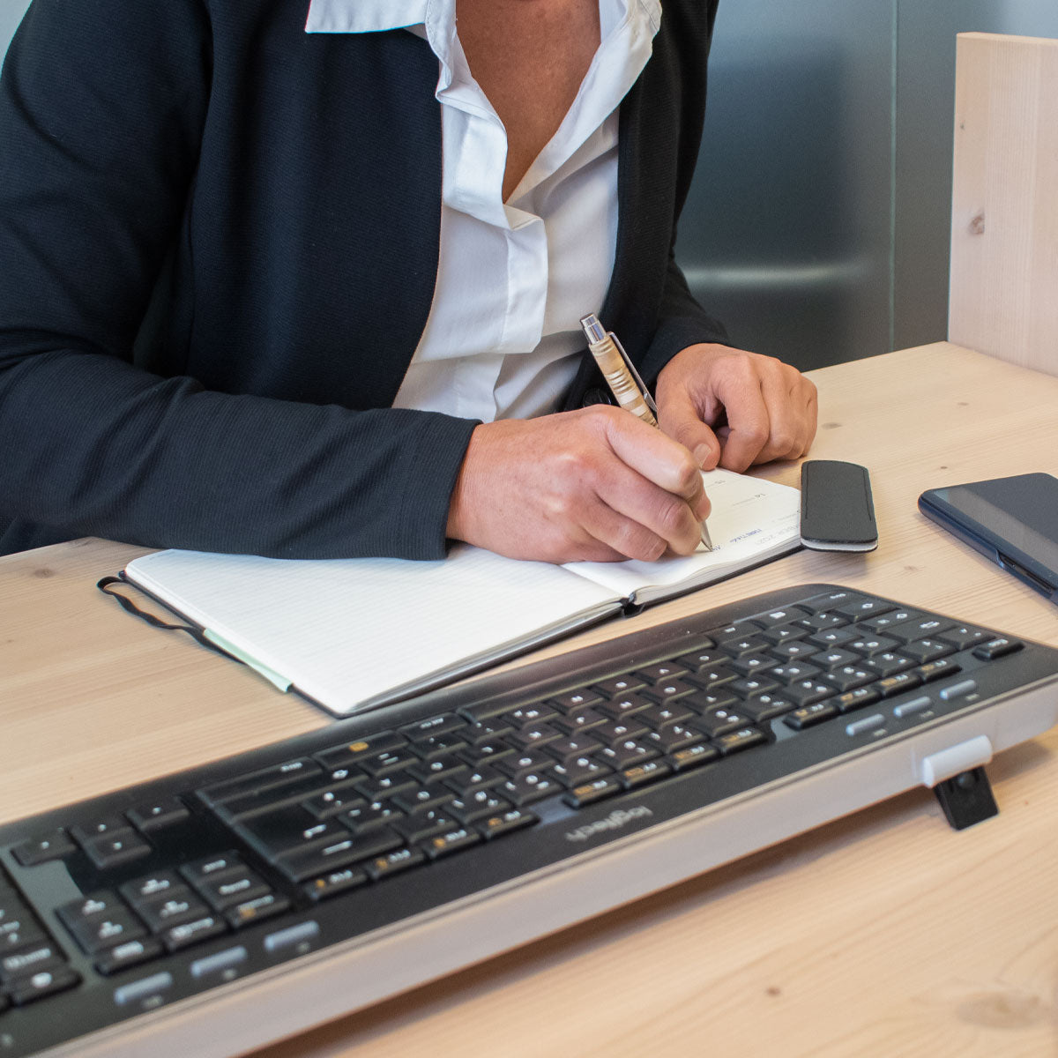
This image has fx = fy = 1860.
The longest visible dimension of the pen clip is 1.9 inches.
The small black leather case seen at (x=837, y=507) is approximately 1.3 inches in width.
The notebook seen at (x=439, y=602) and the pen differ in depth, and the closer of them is the notebook.
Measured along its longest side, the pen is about 4.9 inches.
